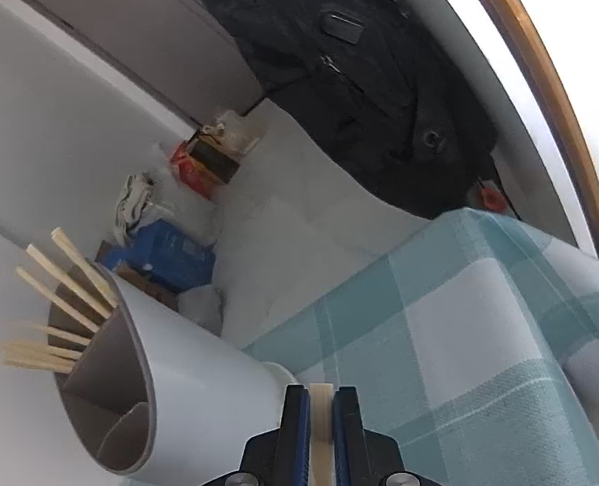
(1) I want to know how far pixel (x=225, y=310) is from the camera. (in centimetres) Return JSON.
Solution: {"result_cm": 135.0}
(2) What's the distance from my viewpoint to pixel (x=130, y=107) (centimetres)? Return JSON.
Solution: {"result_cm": 230.1}
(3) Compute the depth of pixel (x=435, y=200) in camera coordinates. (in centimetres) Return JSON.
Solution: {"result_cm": 46.1}
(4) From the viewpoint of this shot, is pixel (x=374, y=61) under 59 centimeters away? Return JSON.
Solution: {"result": true}
